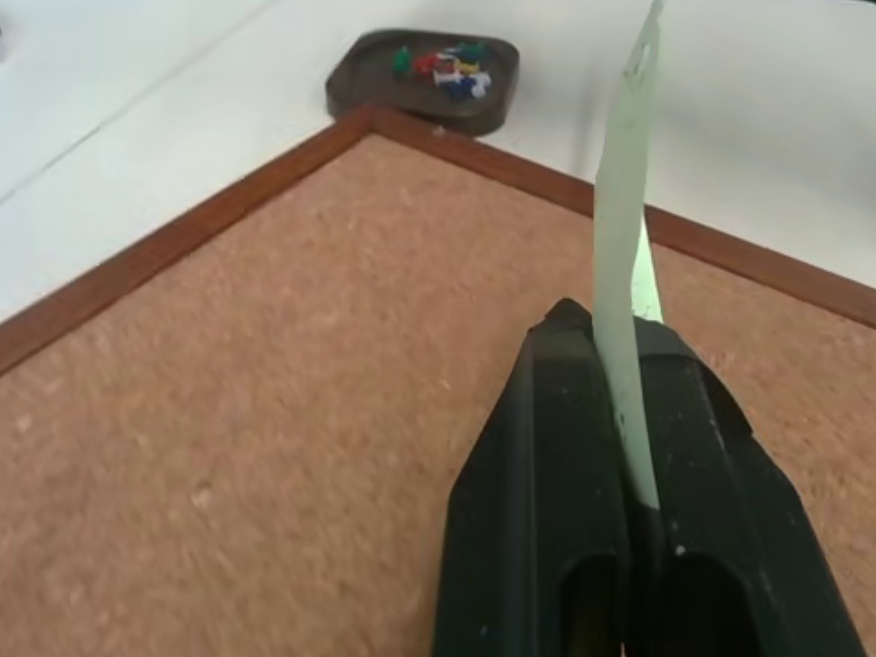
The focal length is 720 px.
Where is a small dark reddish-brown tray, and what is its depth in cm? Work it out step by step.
Pixel: (357, 85)
Endpoints: (336, 67), (515, 91)
Size in the image = sqrt((515 - 336)^2 + (91 - 67)^2) = 181 px
True size ≈ 9.2 cm
Depth = focal length * true size / size in the image = 720 * 9.2 / 181 = 36.6 cm
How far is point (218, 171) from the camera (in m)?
0.30
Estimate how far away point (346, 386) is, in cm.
20.4
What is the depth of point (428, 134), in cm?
31.4
